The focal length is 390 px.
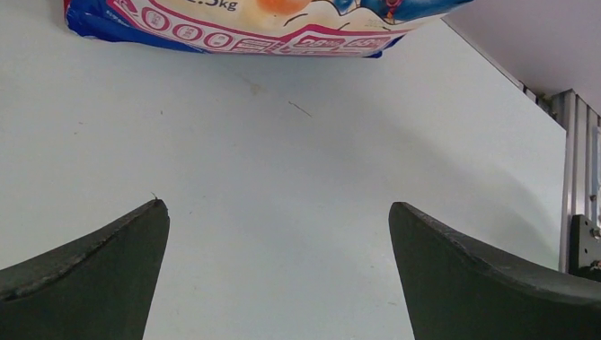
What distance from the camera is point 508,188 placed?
0.481 metres

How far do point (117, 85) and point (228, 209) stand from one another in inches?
4.84

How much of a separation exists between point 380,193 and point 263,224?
0.128m

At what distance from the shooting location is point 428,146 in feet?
1.404

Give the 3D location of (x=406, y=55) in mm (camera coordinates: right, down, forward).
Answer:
(121, -132, 448)

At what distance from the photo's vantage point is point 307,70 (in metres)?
0.369

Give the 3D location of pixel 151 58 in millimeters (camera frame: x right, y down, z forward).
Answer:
(-116, -87, 293)

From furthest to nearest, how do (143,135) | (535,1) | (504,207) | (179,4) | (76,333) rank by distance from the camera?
(535,1) → (504,207) → (143,135) → (179,4) → (76,333)

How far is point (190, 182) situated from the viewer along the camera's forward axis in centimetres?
28.4

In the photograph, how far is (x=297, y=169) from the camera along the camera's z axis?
334 mm

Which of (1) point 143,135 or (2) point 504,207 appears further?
(2) point 504,207

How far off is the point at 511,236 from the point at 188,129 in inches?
15.25

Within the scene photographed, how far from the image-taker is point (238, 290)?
11.11 inches

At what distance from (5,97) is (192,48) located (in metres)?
0.126

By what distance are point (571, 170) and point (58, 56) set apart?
63.9 centimetres

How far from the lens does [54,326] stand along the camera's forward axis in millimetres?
74

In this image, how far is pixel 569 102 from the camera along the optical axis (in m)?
0.621

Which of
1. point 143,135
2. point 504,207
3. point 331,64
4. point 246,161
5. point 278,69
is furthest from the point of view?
point 504,207

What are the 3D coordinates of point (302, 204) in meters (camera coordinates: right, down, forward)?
(0.001, 0.030, 0.328)

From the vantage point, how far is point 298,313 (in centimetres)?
30.2

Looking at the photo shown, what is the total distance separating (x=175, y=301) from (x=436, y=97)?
0.358 meters

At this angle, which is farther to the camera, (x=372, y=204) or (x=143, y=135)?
(x=372, y=204)

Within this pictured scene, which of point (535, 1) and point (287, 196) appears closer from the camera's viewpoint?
point (287, 196)
